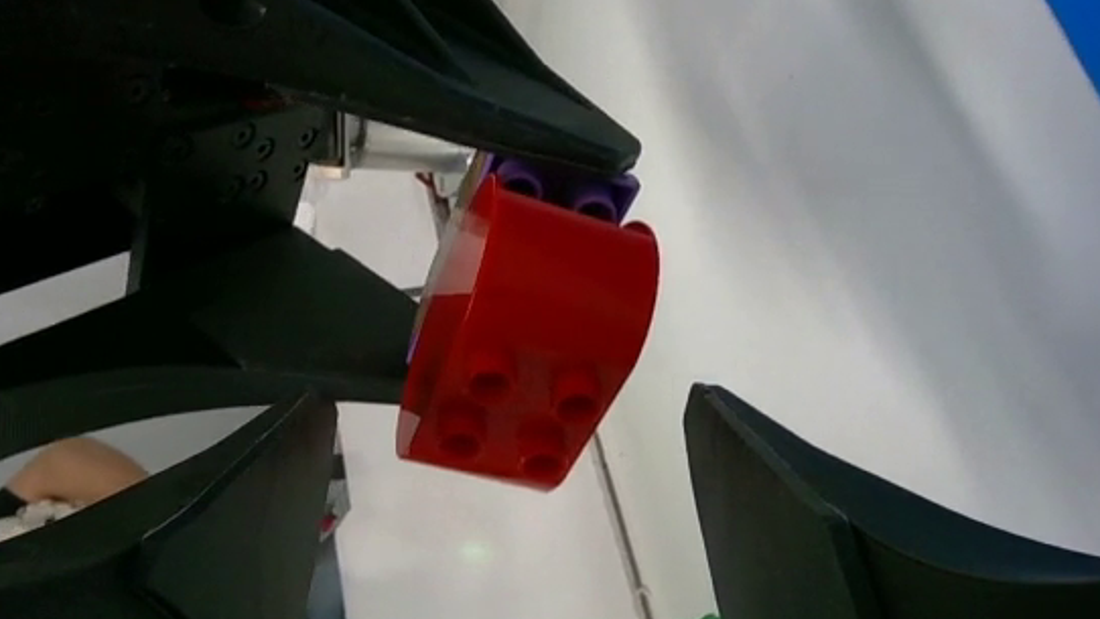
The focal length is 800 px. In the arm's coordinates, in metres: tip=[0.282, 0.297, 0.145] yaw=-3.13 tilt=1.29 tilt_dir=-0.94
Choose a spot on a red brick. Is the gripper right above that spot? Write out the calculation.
Red brick: at (530, 339)
Where the gripper would land: (1019, 369)
Error right in the image ≈ 0.013 m (measured parallel to the ground, though from here the point appears left of the landing spot)
Error up in the image ≈ 0.012 m
Image right, in the arm's axes = (cos(yaw), sin(yaw)) = (cos(-3.13), sin(-3.13)) = (-1.000, -0.012)
Image up, in the arm's axes = (-sin(yaw), cos(yaw)) = (0.012, -1.000)
Move = error right × image right + error up × image up = 0.013 × (-1.000, -0.012) + 0.012 × (0.012, -1.000) = (-0.013, -0.012) m
Target = tip + move = (0.282, 0.297) + (-0.013, -0.012) = (0.269, 0.285) m
Length of the move = √((-0.013)² + (-0.012)²) = 0.018 m
Lined up (within 0.02 m)? 0.018 < 0.02, so yes
